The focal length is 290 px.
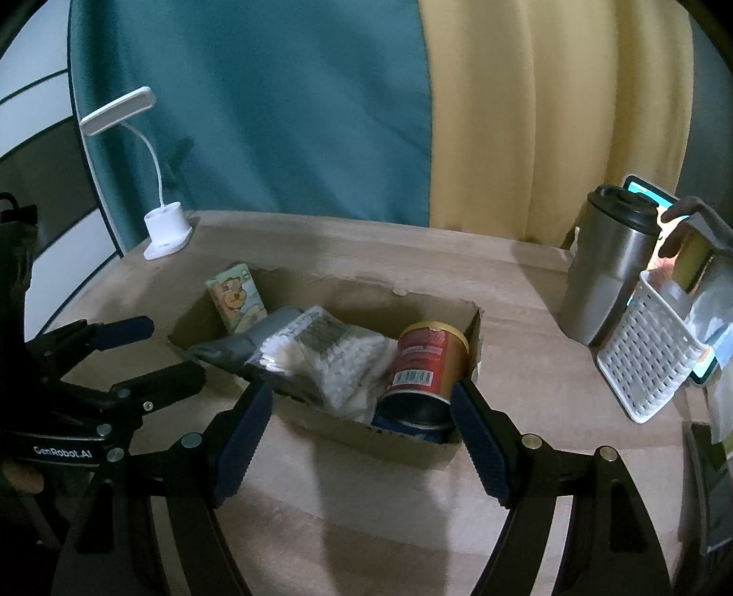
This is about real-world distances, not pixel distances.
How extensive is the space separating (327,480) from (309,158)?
0.463m

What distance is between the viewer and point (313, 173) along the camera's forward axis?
0.469 m

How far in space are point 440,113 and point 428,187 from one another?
127 millimetres

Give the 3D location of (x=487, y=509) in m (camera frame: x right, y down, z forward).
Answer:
(0.091, 0.156, 0.160)

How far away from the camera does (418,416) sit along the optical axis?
0.618 feet

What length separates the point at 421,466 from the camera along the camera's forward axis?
18.8 cm

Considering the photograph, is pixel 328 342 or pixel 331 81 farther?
pixel 331 81

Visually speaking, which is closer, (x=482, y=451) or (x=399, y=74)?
(x=482, y=451)

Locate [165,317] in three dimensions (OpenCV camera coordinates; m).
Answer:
(-0.282, 0.027, 0.337)

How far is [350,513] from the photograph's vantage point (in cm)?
16.9

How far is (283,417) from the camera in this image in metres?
0.219

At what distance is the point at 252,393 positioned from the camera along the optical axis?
9.8cm

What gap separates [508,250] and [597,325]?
0.687 ft

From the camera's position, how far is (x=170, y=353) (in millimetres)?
289

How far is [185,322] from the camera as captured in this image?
0.242 meters

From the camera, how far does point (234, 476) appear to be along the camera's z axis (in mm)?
67

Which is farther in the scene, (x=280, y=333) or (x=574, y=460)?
(x=280, y=333)

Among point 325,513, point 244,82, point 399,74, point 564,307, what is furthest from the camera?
point 244,82

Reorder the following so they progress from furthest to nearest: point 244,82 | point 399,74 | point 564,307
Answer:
point 244,82
point 399,74
point 564,307

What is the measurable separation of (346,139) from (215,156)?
283 millimetres

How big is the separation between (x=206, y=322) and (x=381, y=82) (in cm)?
38.2

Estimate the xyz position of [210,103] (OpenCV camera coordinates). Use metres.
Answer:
(-0.284, -0.360, 0.388)

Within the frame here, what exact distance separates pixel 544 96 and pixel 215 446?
0.468m
